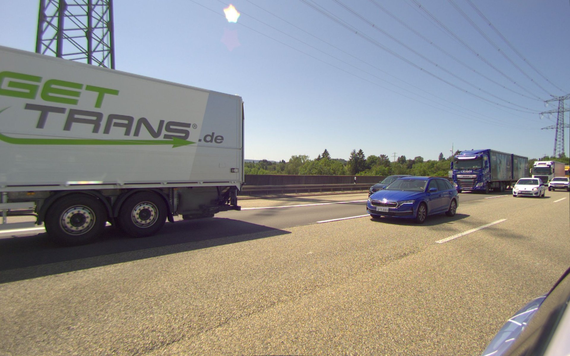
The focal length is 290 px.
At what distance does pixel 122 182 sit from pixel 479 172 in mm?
28370

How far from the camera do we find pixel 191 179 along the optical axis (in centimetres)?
757

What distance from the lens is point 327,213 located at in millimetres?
11269

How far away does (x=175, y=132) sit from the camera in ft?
23.9

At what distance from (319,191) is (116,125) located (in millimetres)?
18014

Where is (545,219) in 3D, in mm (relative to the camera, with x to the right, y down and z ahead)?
(9077, 1487, 10106)

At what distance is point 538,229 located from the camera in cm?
824

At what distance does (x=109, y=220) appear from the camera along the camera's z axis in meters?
8.28

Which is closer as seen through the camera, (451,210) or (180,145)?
(180,145)

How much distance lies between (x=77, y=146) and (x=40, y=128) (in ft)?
2.13

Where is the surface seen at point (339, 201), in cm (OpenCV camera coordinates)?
(325, 145, 1641)

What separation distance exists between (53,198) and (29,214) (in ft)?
2.13

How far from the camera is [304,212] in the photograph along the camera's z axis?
1154 cm

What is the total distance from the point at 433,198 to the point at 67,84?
10387mm

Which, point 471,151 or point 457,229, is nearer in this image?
point 457,229

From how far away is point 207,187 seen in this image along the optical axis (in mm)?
8554

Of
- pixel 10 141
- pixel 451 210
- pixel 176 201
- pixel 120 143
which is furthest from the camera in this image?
pixel 451 210

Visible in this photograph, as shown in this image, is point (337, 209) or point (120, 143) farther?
point (337, 209)

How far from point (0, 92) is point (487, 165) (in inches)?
1204

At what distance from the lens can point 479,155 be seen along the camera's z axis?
25.9 metres

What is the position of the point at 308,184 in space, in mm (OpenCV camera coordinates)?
(1952, 715, 21361)

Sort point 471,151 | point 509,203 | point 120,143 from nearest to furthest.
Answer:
point 120,143 < point 509,203 < point 471,151

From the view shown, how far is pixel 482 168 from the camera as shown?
2563cm
